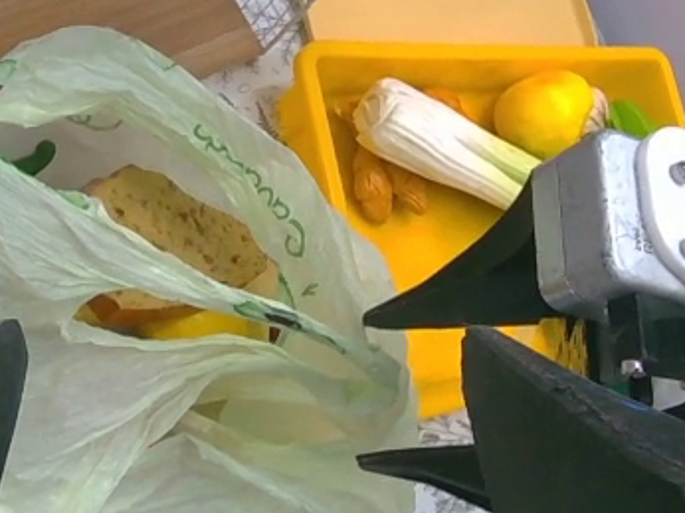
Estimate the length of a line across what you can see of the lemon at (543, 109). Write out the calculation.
Physical size ≈ 6.6 cm
Edge pixels: (524, 149), (563, 71)
Size in pixels = √((563 − 524)² + (149 − 71)²) = 87 px
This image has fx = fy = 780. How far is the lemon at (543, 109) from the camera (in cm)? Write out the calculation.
Distance = focal length × physical size ÷ size in pixels = 780 × 6.6 ÷ 87 = 59.2 cm
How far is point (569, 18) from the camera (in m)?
0.701
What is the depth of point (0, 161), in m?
0.242
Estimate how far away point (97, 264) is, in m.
0.256
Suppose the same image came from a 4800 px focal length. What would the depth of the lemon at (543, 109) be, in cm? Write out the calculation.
Distance = focal length × physical size ÷ size in pixels = 4800 × 6.6 ÷ 87 = 364.1 cm
